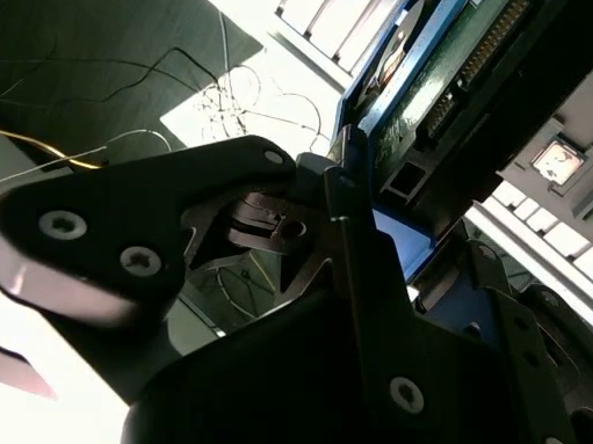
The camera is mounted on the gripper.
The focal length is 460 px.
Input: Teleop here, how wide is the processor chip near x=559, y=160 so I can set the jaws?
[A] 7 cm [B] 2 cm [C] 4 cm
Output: [C] 4 cm
